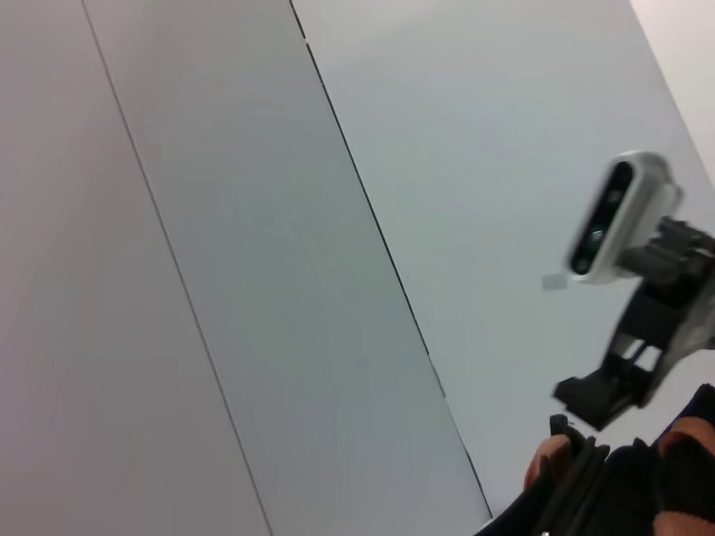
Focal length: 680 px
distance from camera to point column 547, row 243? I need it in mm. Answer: 840 millimeters
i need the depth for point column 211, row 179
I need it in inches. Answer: 27.0 inches
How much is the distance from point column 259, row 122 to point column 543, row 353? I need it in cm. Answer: 44.9 centimeters
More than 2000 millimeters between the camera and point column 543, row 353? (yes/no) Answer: no
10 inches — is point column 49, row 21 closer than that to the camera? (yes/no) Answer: no
